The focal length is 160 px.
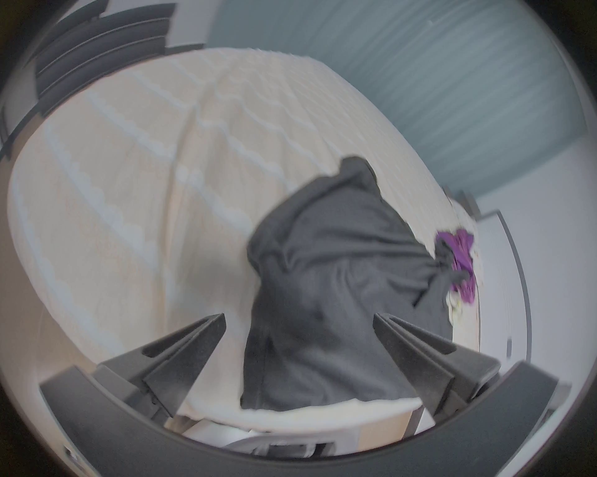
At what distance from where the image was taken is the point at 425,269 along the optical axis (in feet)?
0.99

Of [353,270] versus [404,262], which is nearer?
[353,270]

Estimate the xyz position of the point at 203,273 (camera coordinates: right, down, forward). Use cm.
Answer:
(-6.9, 2.6, 10.8)

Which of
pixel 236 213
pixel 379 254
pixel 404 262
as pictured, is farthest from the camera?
pixel 404 262

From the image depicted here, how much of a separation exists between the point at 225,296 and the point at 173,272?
0.04 m

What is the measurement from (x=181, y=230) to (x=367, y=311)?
0.684ft

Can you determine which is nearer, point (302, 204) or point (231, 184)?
point (231, 184)

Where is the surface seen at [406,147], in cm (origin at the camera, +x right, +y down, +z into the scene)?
(63.3, -52.9, 75.2)

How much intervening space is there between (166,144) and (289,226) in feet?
0.49

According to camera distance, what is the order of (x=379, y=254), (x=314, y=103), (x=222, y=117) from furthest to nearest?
(x=314, y=103) > (x=379, y=254) > (x=222, y=117)

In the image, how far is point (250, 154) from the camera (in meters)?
0.17

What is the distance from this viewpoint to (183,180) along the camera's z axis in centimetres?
11.8

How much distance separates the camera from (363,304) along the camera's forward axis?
0.17 meters

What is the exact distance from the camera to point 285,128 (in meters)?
0.21

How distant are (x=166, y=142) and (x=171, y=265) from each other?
124 millimetres

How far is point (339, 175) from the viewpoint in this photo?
216 mm

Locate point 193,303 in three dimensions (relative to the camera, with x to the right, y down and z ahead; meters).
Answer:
(-0.074, 0.047, 0.097)

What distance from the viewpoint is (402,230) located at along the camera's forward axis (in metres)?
0.28

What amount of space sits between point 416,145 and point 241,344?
71.21 inches

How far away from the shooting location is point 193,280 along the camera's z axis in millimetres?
102

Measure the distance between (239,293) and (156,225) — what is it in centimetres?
8.3

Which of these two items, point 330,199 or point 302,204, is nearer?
point 302,204

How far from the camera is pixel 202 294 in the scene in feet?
0.34
